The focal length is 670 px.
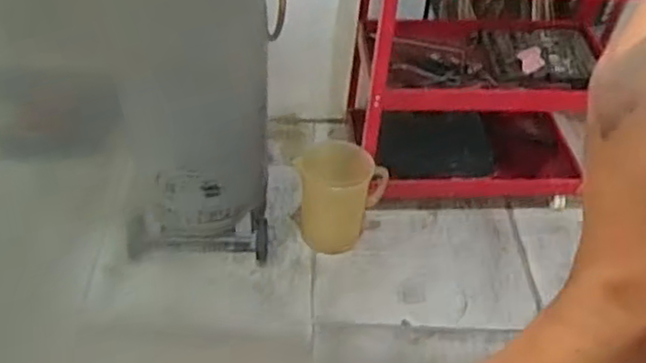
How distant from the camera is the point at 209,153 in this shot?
5.412ft

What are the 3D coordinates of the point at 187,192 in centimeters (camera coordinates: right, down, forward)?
(-32.7, 2.6, 160.6)

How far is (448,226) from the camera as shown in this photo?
195.8cm

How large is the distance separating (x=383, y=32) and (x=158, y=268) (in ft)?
2.588

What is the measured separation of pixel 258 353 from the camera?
152.6cm

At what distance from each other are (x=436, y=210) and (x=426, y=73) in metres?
0.420

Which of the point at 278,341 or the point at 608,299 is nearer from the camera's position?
the point at 608,299

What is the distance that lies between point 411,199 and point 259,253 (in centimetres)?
47.7

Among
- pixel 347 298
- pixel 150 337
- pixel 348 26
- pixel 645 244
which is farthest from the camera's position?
pixel 348 26

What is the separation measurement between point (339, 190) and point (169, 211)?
17.17 inches

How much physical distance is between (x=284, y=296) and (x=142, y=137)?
0.509 meters

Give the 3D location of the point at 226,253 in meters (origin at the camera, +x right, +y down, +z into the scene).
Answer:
(-0.250, 0.186, 1.722)

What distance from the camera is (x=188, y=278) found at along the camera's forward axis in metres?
1.692

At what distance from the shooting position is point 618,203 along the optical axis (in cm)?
22.3

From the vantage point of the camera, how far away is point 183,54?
5.154 feet

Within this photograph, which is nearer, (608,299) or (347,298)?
(608,299)

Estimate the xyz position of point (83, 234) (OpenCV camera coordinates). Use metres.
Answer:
(-0.529, 0.117, 1.455)

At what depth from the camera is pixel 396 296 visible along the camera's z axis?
1.736m

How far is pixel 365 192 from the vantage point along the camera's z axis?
1.770 m

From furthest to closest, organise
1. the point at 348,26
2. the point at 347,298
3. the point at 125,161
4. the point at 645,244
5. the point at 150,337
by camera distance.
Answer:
the point at 348,26 → the point at 347,298 → the point at 125,161 → the point at 150,337 → the point at 645,244

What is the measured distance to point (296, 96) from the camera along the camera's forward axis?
2130 mm

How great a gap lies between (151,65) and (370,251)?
744 mm
